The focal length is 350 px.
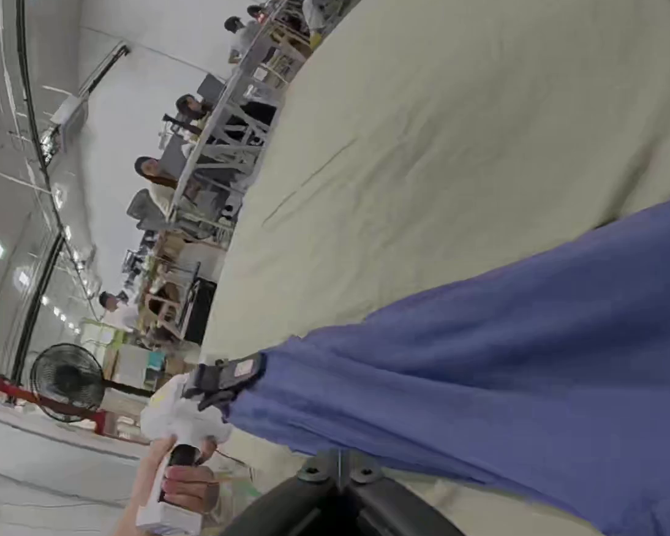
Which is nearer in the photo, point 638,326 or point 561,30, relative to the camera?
point 638,326

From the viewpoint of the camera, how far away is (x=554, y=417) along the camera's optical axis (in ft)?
0.573

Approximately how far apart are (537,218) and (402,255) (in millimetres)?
158

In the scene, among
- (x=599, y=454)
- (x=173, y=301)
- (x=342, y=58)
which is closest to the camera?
(x=599, y=454)

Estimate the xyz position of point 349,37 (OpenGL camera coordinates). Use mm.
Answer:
(44, 736, -957)

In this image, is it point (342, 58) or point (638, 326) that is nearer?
point (638, 326)

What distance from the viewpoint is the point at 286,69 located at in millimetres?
5073

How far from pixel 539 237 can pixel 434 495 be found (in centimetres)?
21.4

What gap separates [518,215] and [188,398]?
1.280 feet

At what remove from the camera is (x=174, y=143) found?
2.430 meters

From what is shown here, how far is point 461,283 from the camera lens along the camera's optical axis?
0.883 feet

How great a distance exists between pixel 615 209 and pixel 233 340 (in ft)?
2.513

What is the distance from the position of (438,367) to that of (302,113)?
0.959 metres

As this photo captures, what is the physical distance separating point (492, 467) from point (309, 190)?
0.600 m

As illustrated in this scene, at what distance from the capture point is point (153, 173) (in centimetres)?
252.1

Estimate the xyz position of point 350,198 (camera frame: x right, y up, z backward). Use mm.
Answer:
(23, 107, -529)

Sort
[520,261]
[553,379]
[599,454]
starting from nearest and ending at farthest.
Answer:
[599,454], [553,379], [520,261]

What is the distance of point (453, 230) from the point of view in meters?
0.321

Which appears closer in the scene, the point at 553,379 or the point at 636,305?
the point at 636,305

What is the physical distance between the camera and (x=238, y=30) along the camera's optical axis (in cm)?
395.6

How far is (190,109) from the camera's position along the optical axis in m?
2.892

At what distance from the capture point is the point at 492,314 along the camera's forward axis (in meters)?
0.231

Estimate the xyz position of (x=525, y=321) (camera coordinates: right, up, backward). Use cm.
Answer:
(12.8, -3.4, -20.9)
